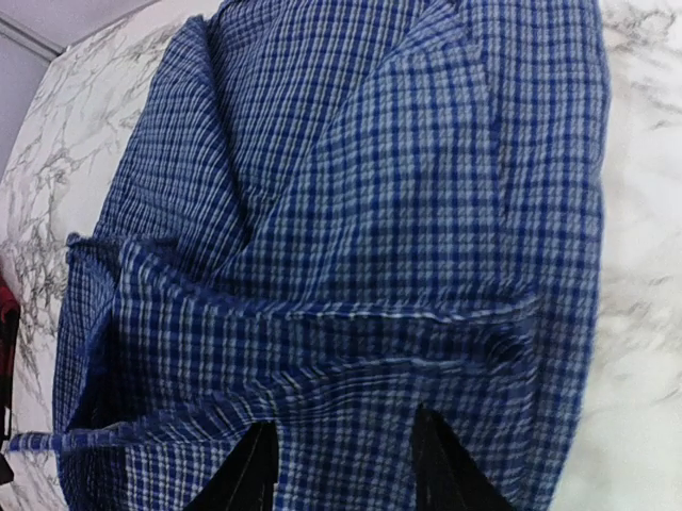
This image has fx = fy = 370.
(1) Along the viewing direction, how far away is the spot at (566, 485), in m? Number only.
Solution: 0.100
(2) Of the spot at (75, 210) and the spot at (303, 286), which one is farther from the camera?
Solution: spot at (75, 210)
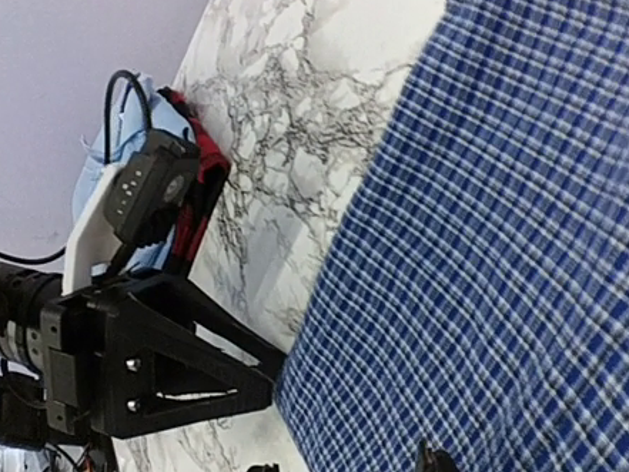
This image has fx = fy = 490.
(3) Along the viewing direction, how far away is the spot at (411, 370), in m? Number only.
Solution: 0.160
(4) Of the spot at (604, 60) and the spot at (358, 365), which one is farther from the camera?
Solution: spot at (358, 365)
